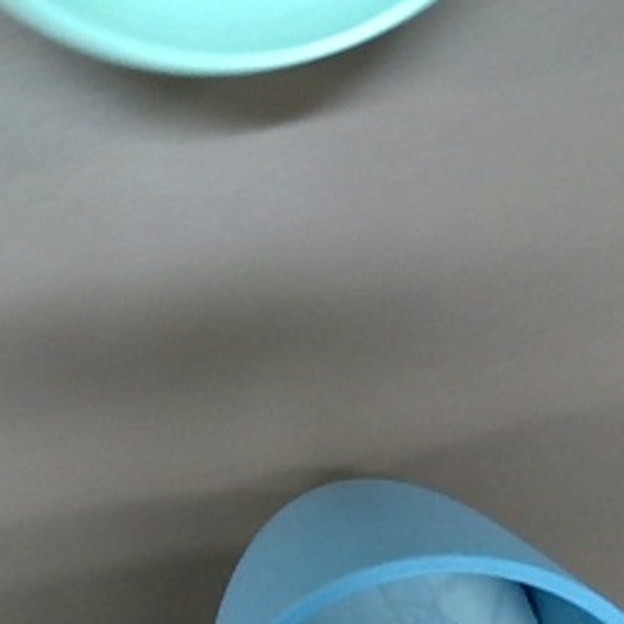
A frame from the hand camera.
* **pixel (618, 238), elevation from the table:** 0.000 m
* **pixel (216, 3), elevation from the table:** 0.019 m
